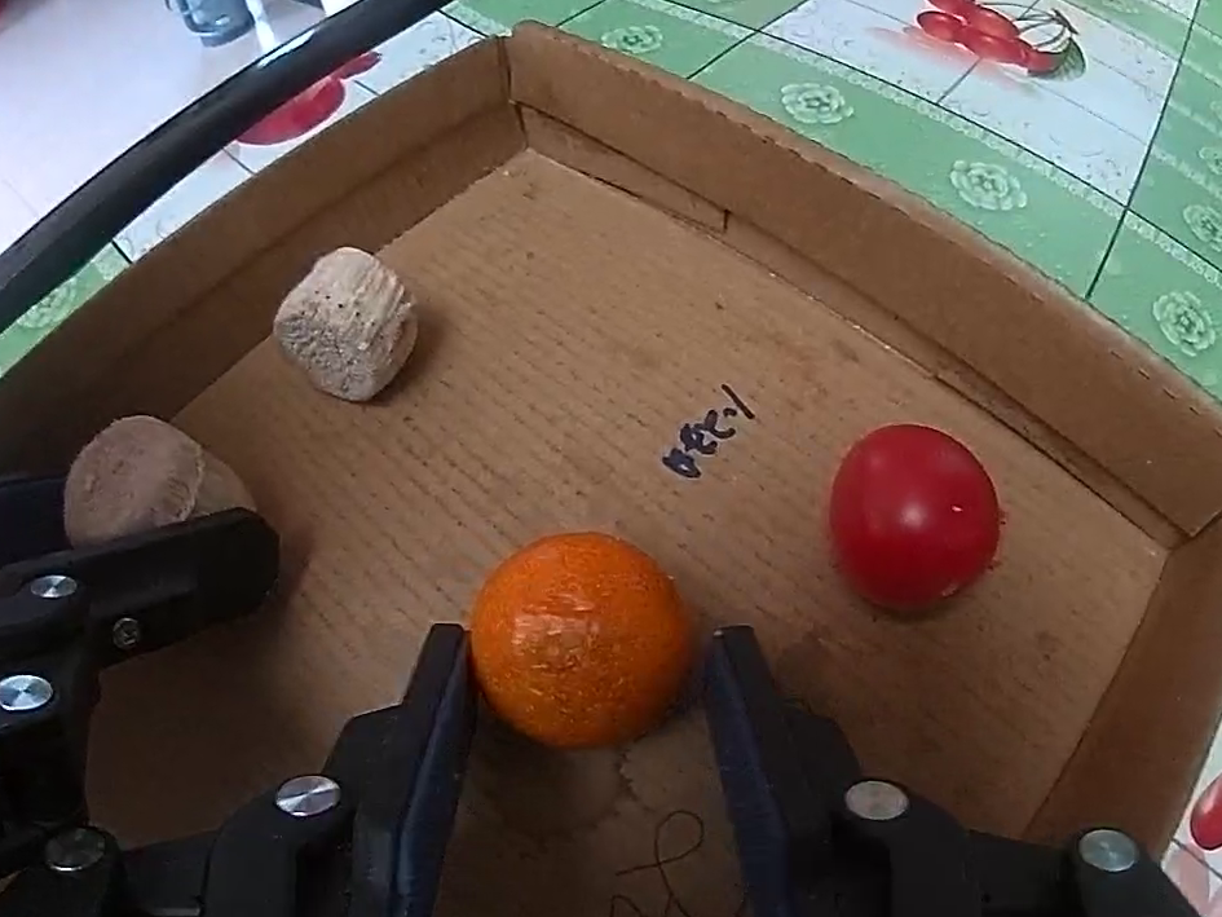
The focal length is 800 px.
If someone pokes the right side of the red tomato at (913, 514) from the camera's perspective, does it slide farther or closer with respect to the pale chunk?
Closer
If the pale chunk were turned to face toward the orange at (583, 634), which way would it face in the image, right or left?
Right
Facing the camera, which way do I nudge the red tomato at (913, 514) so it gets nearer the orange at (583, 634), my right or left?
Right
